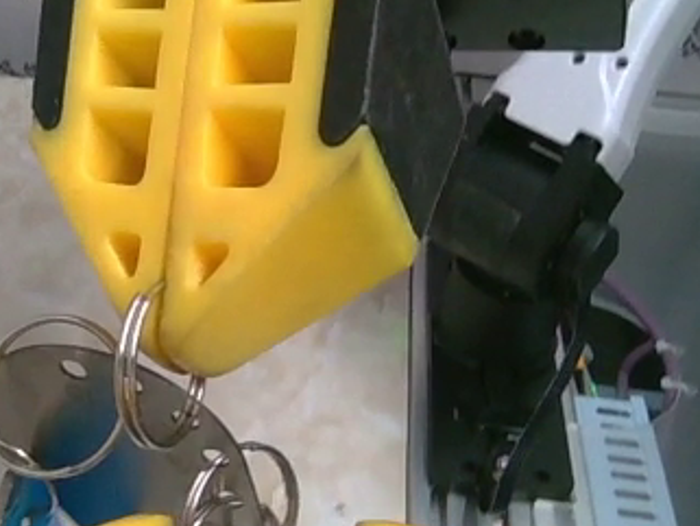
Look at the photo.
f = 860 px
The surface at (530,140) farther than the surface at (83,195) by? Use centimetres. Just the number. 28
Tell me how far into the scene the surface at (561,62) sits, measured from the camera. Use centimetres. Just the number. 39
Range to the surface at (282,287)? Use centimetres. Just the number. 11
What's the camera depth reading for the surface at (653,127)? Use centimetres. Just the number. 70
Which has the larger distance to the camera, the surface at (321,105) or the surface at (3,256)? surface at (3,256)
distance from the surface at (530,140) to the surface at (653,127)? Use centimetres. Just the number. 35
